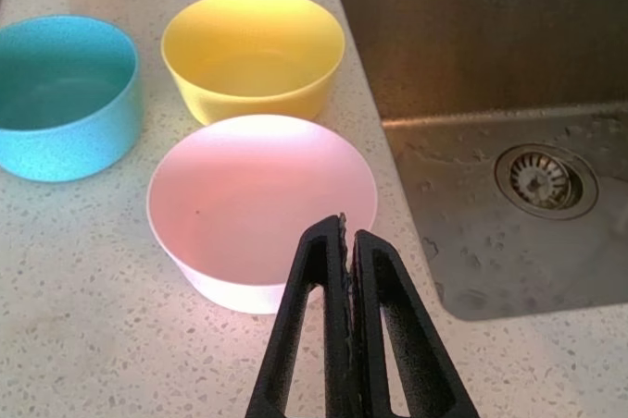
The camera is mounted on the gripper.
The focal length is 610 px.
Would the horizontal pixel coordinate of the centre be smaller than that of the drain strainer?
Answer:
yes
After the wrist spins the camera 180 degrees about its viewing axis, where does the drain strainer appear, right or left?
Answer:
left
